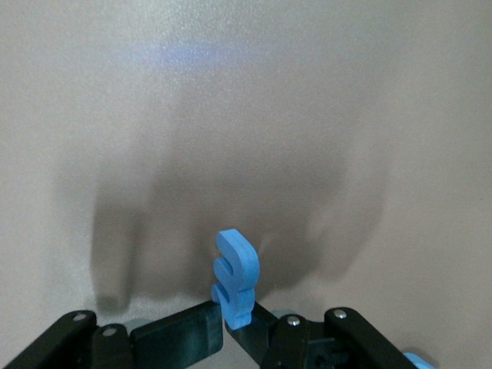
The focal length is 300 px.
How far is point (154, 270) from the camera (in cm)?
13.9
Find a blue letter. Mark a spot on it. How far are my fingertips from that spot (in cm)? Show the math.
Where the fingertips would meet: at (228, 294), depth ~ 16.4 cm
Blue letter: at (234, 278), depth ~ 11.9 cm
Ahead = object depth - fingertip depth = 11.9 - 16.4 = -4.5 cm
Right of the fingertips ~ 0.6 cm
Down from the fingertips ~ -2.3 cm
Distance = sqrt(ahead**2 + right**2 + down**2) = sqrt((-4.5)**2 + 0.6**2 + (-2.3)**2) = 5.1 cm
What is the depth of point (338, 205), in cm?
14.5
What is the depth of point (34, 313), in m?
0.136
